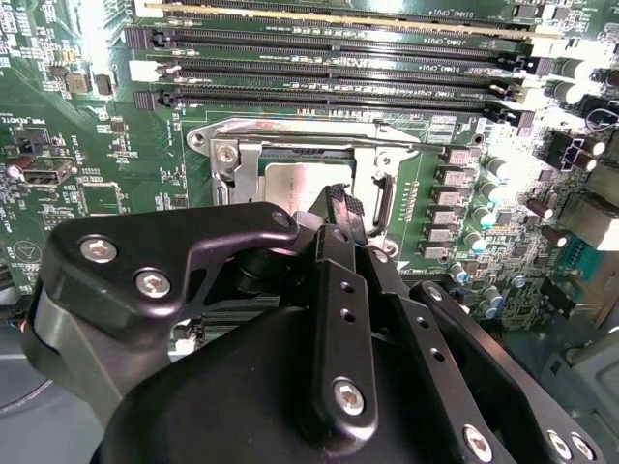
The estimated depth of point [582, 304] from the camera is 201mm.
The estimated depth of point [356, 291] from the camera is 96mm.
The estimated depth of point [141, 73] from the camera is 132mm.
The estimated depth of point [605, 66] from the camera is 164mm.
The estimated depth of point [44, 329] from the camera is 74mm.
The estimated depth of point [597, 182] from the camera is 186mm.
